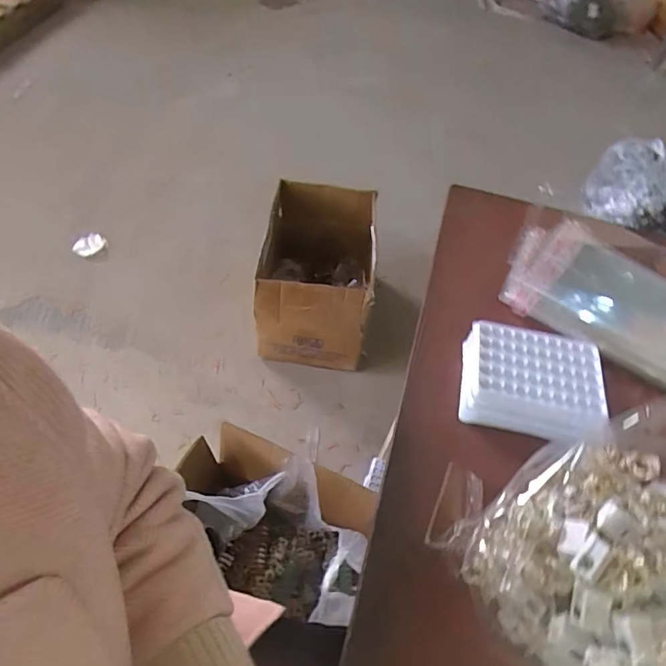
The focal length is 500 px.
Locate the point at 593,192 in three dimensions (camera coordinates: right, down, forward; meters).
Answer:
(0.887, -0.479, 1.698)

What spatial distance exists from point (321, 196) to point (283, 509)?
0.810 meters

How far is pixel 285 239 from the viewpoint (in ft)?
4.757

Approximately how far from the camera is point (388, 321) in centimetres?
143.5

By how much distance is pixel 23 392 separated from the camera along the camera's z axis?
23.8 centimetres

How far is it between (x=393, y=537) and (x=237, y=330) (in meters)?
1.011

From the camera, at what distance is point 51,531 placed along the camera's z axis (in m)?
0.241

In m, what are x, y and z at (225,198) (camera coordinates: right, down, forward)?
(-0.356, -0.442, 1.644)

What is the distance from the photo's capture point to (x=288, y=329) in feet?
4.023

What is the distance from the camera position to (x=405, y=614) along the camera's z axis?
39.1 cm

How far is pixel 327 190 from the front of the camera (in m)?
1.326

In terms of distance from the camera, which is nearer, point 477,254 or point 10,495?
point 10,495

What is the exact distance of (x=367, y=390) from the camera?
1350mm

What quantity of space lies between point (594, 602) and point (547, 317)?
316 millimetres

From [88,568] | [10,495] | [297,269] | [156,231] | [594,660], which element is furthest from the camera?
[156,231]

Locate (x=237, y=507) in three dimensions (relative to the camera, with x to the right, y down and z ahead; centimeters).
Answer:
(-16.2, 29.6, 84.7)

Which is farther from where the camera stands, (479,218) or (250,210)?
(250,210)

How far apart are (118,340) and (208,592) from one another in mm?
1191

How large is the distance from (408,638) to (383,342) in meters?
1.038

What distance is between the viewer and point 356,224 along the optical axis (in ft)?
4.490

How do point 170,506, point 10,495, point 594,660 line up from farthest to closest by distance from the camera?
point 170,506 > point 594,660 > point 10,495

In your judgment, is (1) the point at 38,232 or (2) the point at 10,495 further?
(1) the point at 38,232

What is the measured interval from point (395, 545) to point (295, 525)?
0.570 m
